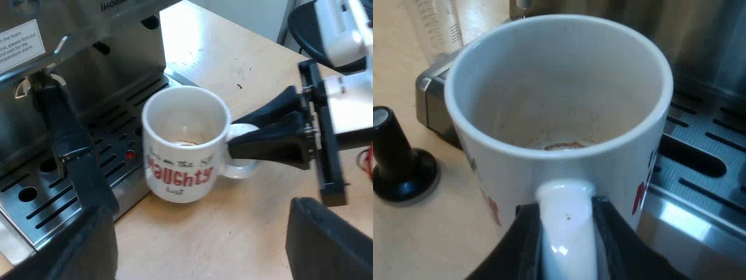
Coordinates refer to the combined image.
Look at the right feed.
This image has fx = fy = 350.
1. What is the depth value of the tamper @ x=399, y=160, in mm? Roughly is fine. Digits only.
261
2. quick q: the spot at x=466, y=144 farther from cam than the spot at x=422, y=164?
nope
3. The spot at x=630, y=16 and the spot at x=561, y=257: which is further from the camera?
spot at x=630, y=16
